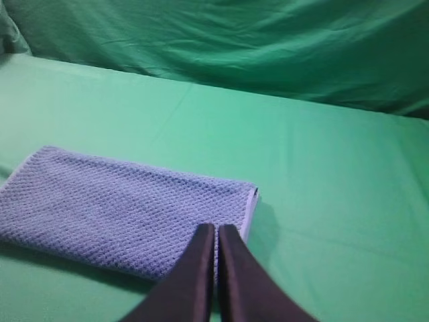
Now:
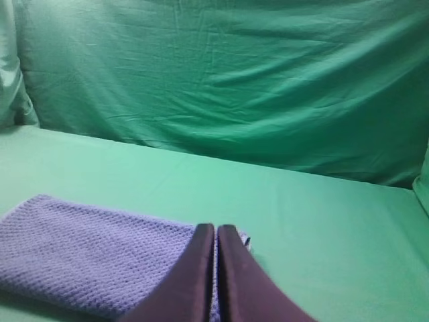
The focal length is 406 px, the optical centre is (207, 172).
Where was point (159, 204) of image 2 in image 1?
[166, 148]
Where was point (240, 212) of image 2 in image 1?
[250, 154]
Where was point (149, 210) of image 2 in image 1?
[156, 156]
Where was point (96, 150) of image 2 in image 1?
[96, 84]
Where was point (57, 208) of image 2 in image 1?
[65, 161]
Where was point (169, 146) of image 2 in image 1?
[171, 74]
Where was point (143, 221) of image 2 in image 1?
[151, 174]
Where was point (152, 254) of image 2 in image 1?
[163, 210]
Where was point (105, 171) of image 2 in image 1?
[107, 110]
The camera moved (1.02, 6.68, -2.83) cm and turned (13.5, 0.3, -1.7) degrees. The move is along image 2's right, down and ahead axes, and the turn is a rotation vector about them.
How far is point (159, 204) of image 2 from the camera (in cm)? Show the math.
Match in image 1: (166, 148)
Lens distortion: small
With the camera's turn undone = (166, 148) rotated by (-13.5, -0.3, 1.7) degrees = (163, 243)
Disparity in y = 243 - 204 = 39 px
Pixels from centre = 243 - 172 = 71 px
Depth = (focal length · move down - pixels from centre · move ahead) / disparity = (406 · 6.68 - 71 · (-2.83)) / 39 = (2712.08 - (-200.93)) / 39 = 2913.01 / 39 = 74.7 cm
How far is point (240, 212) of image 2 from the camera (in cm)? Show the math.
Match in image 1: (250, 154)
Lens distortion: small
With the camera's turn undone = (250, 154) rotated by (-13.5, -0.3, 1.7) degrees = (248, 252)
Disparity in y = 252 - 212 = 40 px
Pixels from centre = 252 - 172 = 80 px
Depth = (focal length · move down - pixels from centre · move ahead) / disparity = (406 · 6.68 - 80 · (-2.83)) / 40 = (2712.08 - (-226.4)) / 40 = 2938.48 / 40 = 73.5 cm
